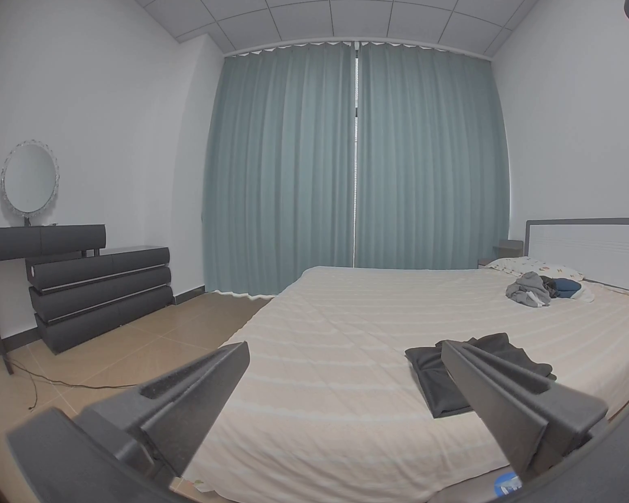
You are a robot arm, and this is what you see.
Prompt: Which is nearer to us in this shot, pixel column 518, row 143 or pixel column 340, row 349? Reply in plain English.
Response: Between pixel column 518, row 143 and pixel column 340, row 349, the one closer to the camera is pixel column 340, row 349.

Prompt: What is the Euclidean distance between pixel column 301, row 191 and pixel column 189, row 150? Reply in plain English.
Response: A straight line from pixel column 301, row 191 to pixel column 189, row 150 would be 4.1 feet long.

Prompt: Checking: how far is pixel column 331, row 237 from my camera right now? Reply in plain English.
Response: The estimated depth of pixel column 331, row 237 from the camera is 6.5 feet.

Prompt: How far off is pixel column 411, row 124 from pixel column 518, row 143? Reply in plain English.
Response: A string stretched from pixel column 518, row 143 to pixel column 411, row 124 would measure 3.8 feet.

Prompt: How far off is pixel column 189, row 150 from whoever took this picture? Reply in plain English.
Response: Looking through the camera, pixel column 189, row 150 is about 6.2 feet away.

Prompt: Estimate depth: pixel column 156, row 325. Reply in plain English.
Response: Pixel column 156, row 325 appears at a camera distance of 4.5 feet.

